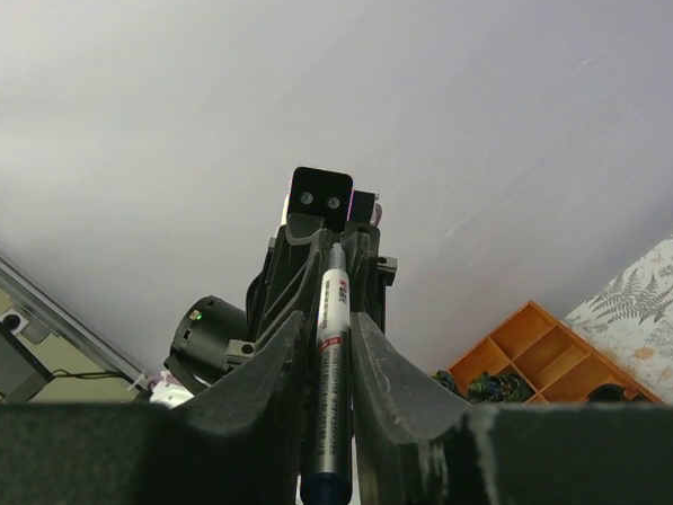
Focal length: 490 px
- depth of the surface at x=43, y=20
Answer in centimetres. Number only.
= 64.0
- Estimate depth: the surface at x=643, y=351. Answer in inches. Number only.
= 23.9
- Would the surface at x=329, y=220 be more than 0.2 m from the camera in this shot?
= yes
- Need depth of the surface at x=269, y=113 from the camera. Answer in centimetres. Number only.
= 69.0
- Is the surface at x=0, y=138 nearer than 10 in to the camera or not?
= no
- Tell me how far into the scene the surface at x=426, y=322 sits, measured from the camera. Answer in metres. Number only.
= 0.798
